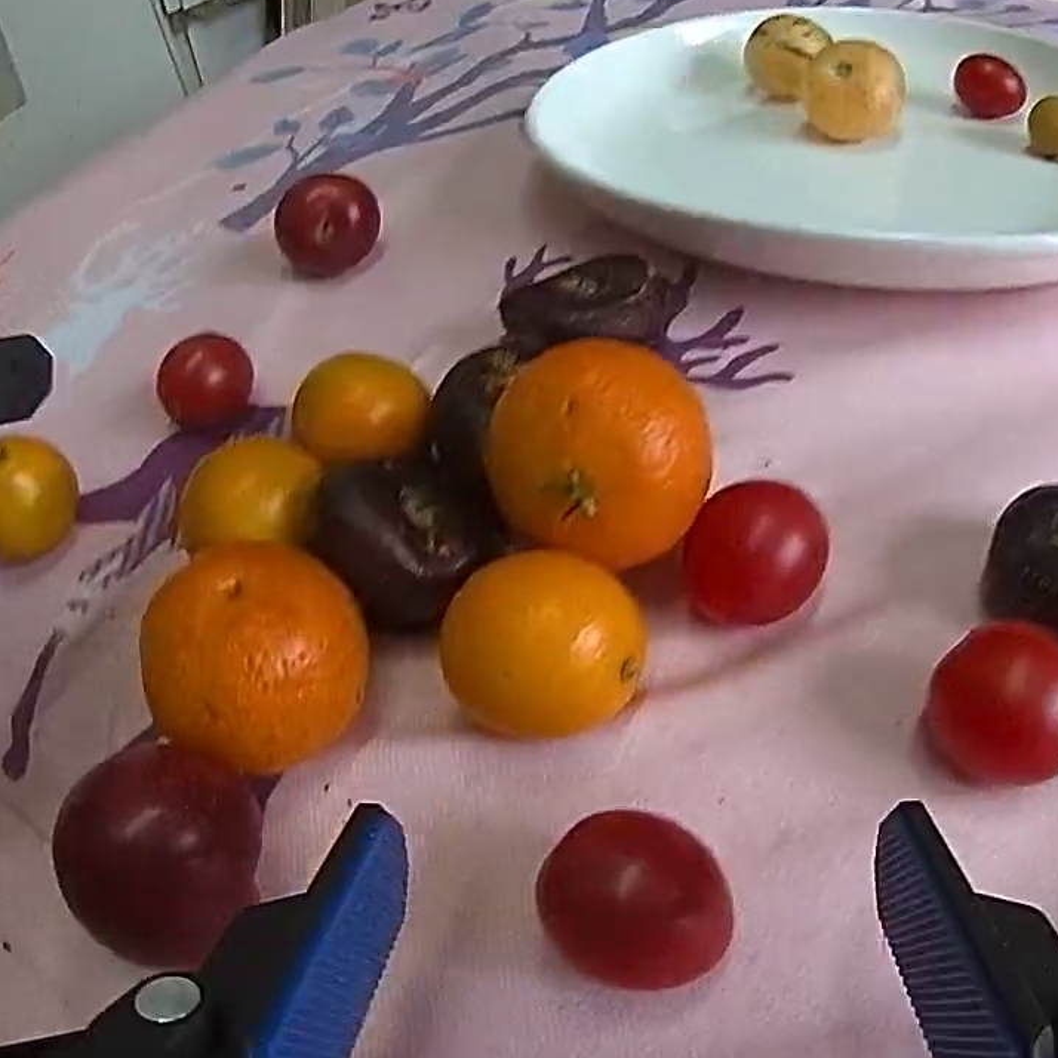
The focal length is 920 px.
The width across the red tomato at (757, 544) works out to 2.9 cm.
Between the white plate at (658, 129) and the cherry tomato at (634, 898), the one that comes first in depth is the cherry tomato.
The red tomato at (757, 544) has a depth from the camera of 17.3 cm.
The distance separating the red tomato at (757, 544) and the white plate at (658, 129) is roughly 24.7 cm.
